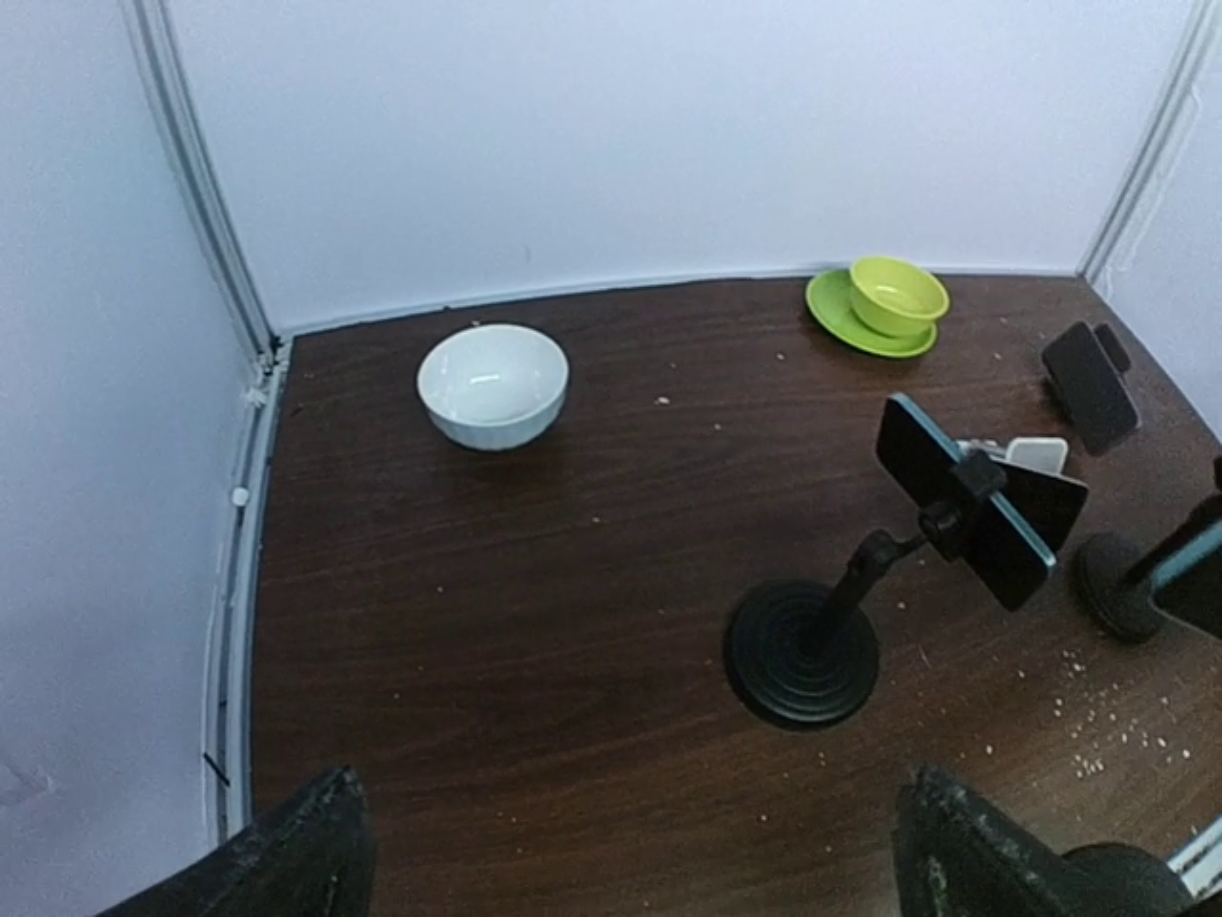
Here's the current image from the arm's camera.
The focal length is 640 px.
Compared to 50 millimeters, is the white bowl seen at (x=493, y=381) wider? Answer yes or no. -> Yes
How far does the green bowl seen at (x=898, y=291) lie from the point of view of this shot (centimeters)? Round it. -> 67 centimeters or so.
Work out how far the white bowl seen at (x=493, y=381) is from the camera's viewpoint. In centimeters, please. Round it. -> It's roughly 53 centimeters from the lens.
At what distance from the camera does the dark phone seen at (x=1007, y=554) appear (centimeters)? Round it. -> Looks like 32 centimeters.
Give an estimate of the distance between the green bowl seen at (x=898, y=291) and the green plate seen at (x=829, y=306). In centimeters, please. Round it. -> Looks like 9 centimeters.
